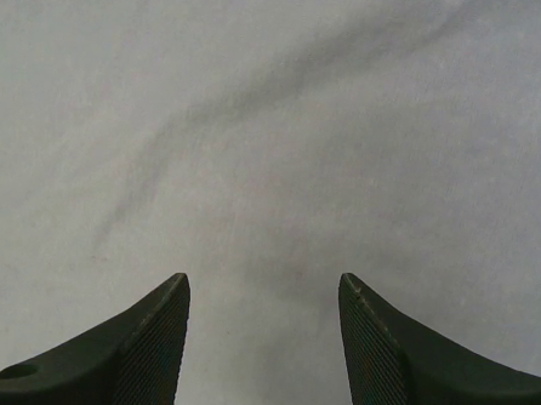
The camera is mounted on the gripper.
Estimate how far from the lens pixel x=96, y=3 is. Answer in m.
0.213 meters
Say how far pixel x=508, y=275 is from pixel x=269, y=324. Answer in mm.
97 millimeters
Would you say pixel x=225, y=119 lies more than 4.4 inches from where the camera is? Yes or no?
yes
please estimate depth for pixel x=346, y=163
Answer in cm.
18.5 centimeters
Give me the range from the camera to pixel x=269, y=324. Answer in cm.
20.6 centimeters
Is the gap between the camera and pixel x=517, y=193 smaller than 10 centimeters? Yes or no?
no
